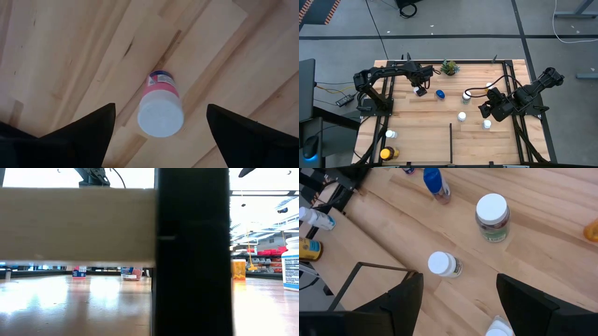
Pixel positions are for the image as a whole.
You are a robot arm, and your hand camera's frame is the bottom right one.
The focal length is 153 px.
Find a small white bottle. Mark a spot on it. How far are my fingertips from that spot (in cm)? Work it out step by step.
Where the fingertips would meet: at (461, 279), depth ≈ 10.9 cm
Small white bottle: at (444, 265), depth ≈ 28.5 cm
Ahead = object depth - fingertip depth = 28.5 - 10.9 = 17.6 cm
Right of the fingertips ≈ -1.6 cm
Down from the fingertips ≈ 0.3 cm
Total distance = sqrt(ahead^2 + right^2 + down^2) = sqrt(17.6^2 + (-1.6)^2 + 0.3^2) = 17.7 cm
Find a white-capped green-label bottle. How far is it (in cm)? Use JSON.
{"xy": [491, 217], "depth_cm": 24.9}
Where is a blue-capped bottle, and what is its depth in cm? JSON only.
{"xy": [434, 182], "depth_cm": 34.3}
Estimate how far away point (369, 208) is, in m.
0.53
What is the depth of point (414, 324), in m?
0.09
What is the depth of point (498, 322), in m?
0.27
